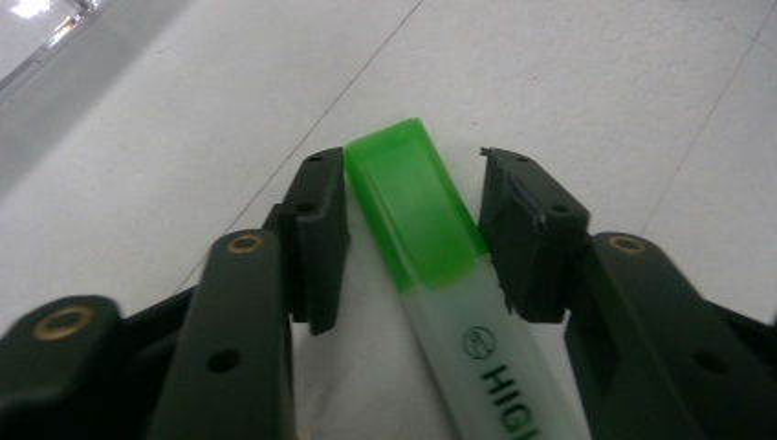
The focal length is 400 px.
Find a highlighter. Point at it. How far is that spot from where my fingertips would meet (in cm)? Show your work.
Where the fingertips would meet: pixel (406, 202), depth ≈ 10.8 cm
Highlighter: pixel (418, 220), depth ≈ 9.3 cm
Forward = object depth - fingertip depth = 9.3 - 10.8 = -1.5 cm
Right of the fingertips ≈ 0.2 cm
Down from the fingertips ≈ 0.5 cm
Straight-line distance = √(forward² + right² + down²) = √((-1.5)² + 0.2² + 0.5²) = 1.6 cm
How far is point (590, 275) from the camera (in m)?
0.07
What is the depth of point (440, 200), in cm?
9.5
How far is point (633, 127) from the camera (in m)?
0.12
